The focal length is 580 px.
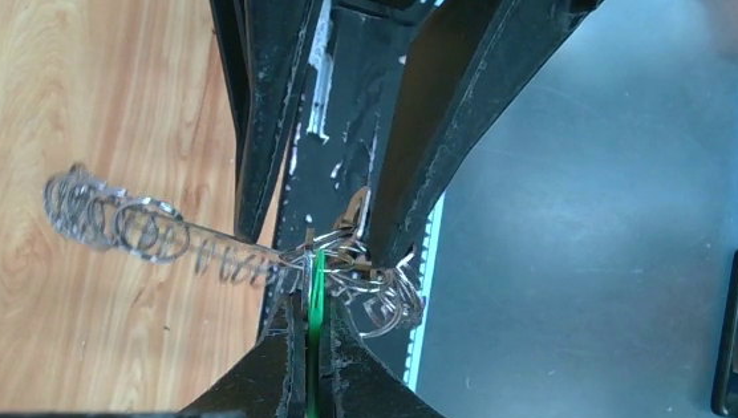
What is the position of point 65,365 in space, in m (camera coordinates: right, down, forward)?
(-0.204, 0.105, 0.363)

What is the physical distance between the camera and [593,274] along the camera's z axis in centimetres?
52.3

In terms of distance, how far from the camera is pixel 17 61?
0.37 metres

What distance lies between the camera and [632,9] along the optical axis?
1.835 ft

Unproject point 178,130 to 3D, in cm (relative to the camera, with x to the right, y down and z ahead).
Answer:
(-13.7, -5.6, 40.2)

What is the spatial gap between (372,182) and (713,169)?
1.174 feet

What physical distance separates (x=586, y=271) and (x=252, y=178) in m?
0.45

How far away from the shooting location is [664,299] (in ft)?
1.81

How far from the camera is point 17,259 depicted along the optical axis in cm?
35.7

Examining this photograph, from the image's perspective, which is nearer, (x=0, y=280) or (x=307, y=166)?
(x=0, y=280)

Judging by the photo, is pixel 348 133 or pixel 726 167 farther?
pixel 726 167

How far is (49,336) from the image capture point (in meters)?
0.36

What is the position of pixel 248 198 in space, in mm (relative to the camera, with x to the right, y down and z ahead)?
(-30, -2, 139)

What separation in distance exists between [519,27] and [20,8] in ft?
1.23

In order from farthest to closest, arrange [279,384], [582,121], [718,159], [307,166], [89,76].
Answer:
[718,159] > [582,121] > [307,166] > [89,76] > [279,384]

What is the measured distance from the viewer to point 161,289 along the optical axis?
15.37 inches

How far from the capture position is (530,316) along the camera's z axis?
496mm

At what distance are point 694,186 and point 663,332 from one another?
0.14 meters

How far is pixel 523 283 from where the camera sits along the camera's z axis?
495 millimetres

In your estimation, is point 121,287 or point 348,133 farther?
point 348,133

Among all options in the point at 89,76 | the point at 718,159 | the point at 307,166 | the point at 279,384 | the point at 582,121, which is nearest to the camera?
the point at 279,384

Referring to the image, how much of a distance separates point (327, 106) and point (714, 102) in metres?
0.40

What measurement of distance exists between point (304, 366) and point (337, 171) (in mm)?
348
